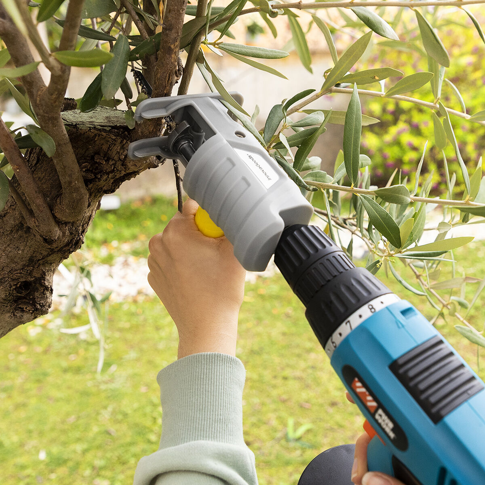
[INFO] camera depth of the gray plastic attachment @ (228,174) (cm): 50
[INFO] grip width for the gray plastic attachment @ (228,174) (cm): 6
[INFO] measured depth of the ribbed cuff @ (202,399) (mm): 555
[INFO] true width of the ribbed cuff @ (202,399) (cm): 8
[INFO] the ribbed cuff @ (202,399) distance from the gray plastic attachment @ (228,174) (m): 0.19
